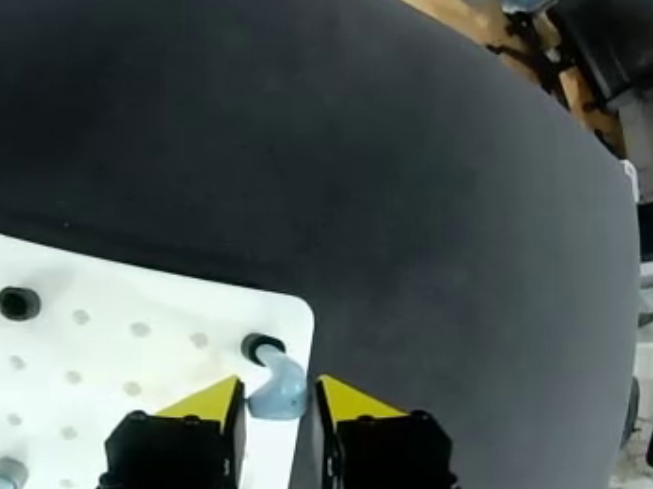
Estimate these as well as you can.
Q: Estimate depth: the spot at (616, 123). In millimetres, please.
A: 1797 millimeters
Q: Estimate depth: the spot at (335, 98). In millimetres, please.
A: 170 millimeters
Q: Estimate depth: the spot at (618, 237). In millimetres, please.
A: 294 millimeters
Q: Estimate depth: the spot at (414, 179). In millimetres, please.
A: 183 millimeters
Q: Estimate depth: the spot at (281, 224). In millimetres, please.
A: 150 millimeters
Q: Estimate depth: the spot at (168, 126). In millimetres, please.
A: 135 millimeters
